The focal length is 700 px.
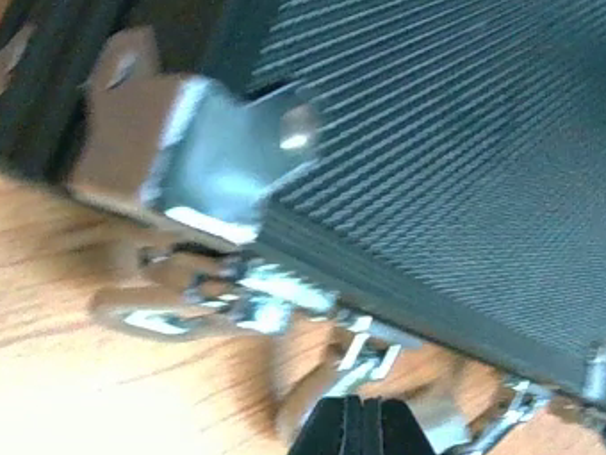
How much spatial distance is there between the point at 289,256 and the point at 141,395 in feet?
0.235

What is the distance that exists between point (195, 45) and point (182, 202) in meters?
0.020

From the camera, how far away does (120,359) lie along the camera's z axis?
15.3 centimetres

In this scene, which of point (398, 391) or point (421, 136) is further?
point (398, 391)

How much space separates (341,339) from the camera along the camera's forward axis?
0.177 metres

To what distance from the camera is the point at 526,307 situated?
155 millimetres

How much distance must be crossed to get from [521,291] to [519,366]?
0.067 feet

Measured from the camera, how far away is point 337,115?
0.338 ft

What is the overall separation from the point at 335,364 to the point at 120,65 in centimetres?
10.2

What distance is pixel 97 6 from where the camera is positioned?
10.2cm

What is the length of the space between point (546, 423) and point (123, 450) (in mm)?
230

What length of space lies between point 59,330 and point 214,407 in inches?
1.88

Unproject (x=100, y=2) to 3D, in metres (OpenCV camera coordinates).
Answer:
(-0.029, -0.033, 0.101)

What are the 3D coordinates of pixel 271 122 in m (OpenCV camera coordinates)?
(-0.004, -0.014, 0.090)

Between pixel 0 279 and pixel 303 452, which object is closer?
pixel 303 452

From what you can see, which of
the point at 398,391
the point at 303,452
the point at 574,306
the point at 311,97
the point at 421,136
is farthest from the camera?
the point at 398,391

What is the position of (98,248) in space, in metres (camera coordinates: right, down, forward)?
(-0.041, 0.004, 0.145)

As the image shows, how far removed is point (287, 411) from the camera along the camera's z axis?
18.5 cm

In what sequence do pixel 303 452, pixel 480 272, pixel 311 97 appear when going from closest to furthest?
pixel 303 452 < pixel 311 97 < pixel 480 272

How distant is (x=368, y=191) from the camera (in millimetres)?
111

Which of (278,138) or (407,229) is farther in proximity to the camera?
(407,229)

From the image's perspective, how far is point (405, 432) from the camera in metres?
0.080

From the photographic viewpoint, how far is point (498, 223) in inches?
5.53
